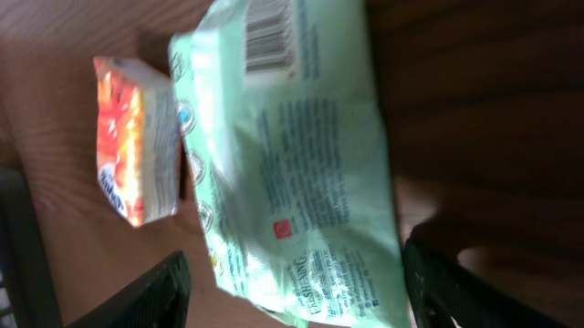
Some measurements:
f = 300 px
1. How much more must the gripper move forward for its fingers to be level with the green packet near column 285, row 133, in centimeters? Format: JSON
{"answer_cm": 1.0}
